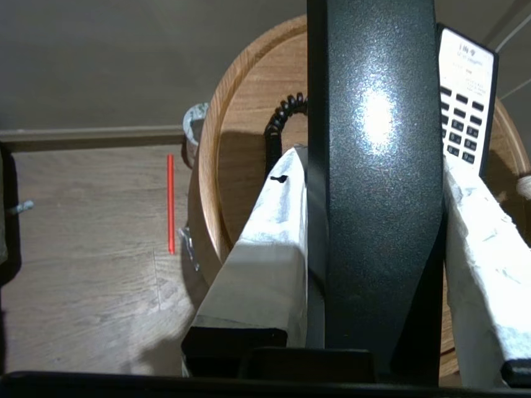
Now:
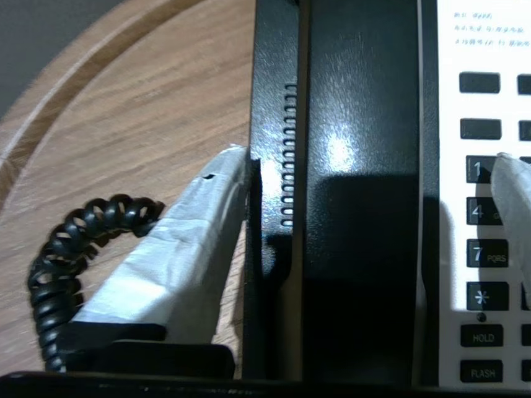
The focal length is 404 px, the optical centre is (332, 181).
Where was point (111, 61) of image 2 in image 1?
[299, 35]
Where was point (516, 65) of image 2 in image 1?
[457, 89]
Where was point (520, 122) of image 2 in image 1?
[454, 108]
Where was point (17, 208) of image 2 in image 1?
[252, 78]
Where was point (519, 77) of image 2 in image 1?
[457, 94]
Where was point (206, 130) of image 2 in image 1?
hidden
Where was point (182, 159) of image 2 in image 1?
hidden
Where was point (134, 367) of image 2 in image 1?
on the gripper
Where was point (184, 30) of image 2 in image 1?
hidden
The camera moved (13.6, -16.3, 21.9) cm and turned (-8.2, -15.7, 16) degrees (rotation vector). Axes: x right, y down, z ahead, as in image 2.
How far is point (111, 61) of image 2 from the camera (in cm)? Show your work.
In image 1: (299, 35)
Lens distortion: small
With the camera's turn undone = (299, 35) rotated by (8.2, 15.7, -16) degrees = (360, -34)
Parallax in x = 360 - 111 = 249 px
Pixels from centre = 360 - 332 = 28 px
Depth = (focal length · move right - pixels from centre · move ahead) / parallax = (404 · 13.6 - 28 · 21.9) / 249 = (5494.4 - 613.2) / 249 = 4881.2 / 249 = 19.6 cm
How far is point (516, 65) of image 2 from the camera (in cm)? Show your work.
In image 1: (457, 89)
Lens distortion: small
With the camera's turn undone = (457, 89) rotated by (8.2, 15.7, -16) degrees = (556, -45)
Parallax in y = -45 - 65 = -110 px
Pixels from centre = -45 - 181 = -226 px
Depth = (focal length · move down - pixels from centre · move ahead) / parallax = (404 · (-16.3) - (-226) · 21.9) / (-110) = (-6585.2 - (-4949.4)) / (-110) = -1635.8 / (-110) = 14.9 cm
